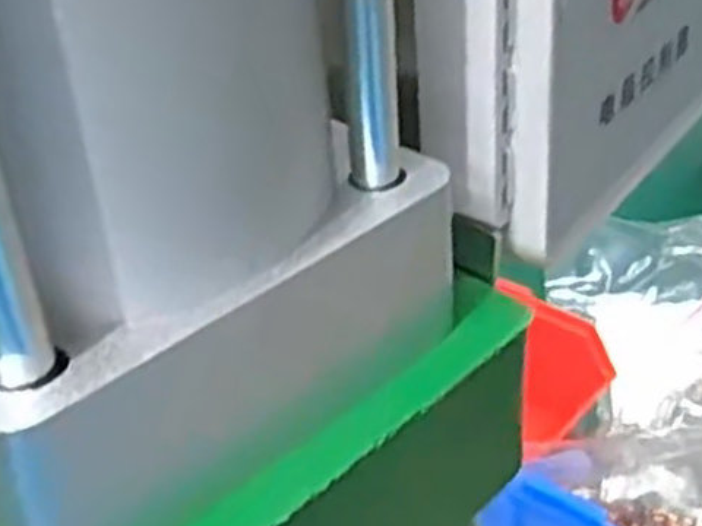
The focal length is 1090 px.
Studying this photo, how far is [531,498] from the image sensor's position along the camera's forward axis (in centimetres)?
44.0

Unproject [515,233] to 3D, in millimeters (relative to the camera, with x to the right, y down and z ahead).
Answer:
(28, -5, 181)

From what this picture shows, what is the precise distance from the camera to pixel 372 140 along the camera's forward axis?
15.4cm

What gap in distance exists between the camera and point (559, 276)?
26.96 inches

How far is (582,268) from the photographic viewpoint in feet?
2.246

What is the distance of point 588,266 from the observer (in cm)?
68.5

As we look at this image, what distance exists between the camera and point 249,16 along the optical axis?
12.7 centimetres

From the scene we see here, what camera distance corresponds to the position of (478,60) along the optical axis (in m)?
0.164

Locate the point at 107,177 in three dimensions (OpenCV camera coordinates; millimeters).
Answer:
(-26, -9, 124)

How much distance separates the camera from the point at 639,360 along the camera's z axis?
0.625 metres

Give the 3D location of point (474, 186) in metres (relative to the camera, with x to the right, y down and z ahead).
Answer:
(0.020, -0.012, 0.176)

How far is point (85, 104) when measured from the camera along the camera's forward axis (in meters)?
0.119
